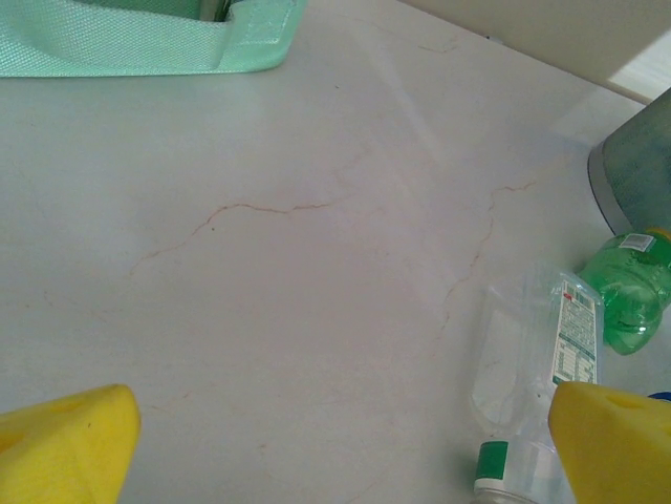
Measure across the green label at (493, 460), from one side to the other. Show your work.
Real size ≈ 1.4 cm
Opposite edges: (478, 458), (505, 462)
Size in pixels = √((505 - 478)² + (462 - 458)²) = 27 px
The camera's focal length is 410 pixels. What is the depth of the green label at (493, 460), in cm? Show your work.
Distance = focal length · real size / size in pixels = 410 · 1.4 / 27 = 21.3 cm
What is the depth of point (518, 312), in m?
0.302
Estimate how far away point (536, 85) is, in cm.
48.8
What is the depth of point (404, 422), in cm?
22.5
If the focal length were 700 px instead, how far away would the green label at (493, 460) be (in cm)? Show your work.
Distance = focal length · real size / size in pixels = 700 · 1.4 / 27 = 36.3 cm
